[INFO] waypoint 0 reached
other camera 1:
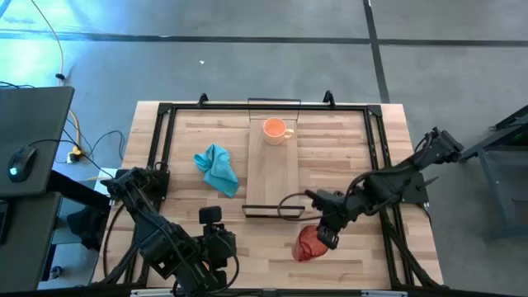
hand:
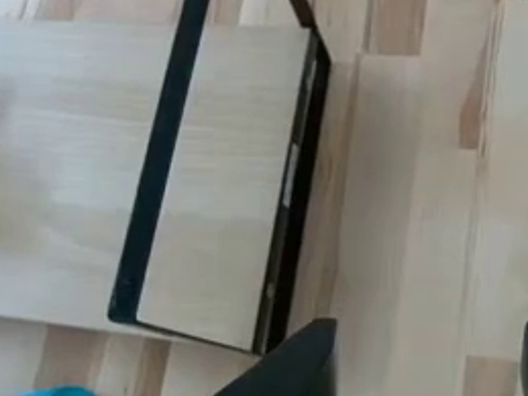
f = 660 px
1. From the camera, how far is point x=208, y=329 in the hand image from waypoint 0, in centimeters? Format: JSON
{"estimate_cm": 37.9}
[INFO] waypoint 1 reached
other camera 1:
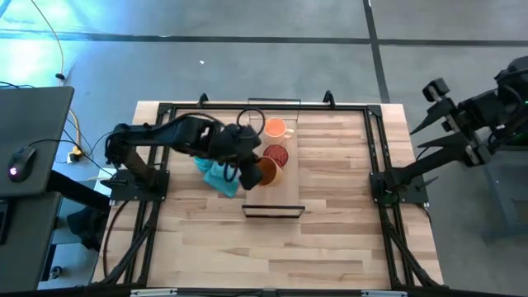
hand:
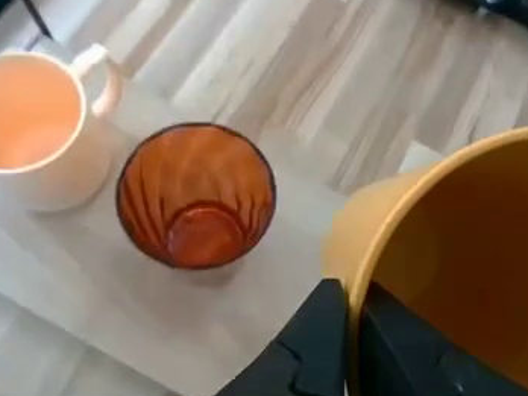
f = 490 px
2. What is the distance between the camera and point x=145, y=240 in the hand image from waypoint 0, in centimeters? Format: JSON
{"estimate_cm": 24.7}
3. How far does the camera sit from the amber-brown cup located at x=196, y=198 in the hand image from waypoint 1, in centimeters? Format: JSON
{"estimate_cm": 38.7}
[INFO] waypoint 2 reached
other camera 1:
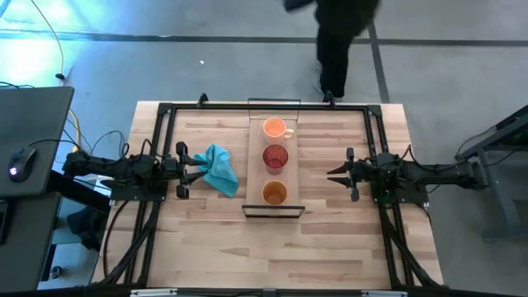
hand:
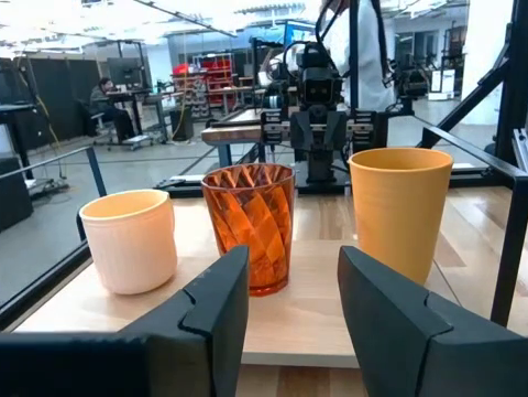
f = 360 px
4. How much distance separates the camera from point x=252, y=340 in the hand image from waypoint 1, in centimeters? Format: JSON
{"estimate_cm": 37.6}
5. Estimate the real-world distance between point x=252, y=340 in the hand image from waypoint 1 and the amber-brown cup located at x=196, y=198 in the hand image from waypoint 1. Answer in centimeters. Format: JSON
{"estimate_cm": 11.8}
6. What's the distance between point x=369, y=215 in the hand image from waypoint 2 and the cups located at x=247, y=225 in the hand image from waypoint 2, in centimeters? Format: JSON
{"estimate_cm": 10.7}
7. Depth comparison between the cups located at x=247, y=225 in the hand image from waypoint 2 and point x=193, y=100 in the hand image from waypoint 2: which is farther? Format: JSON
{"estimate": "point x=193, y=100 in the hand image from waypoint 2"}
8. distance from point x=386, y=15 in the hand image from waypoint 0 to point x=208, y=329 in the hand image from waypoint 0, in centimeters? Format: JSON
{"estimate_cm": 24.1}
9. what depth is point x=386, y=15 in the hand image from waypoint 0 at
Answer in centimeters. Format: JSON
{"estimate_cm": 45.2}
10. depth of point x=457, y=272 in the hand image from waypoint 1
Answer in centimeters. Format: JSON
{"estimate_cm": 16.6}
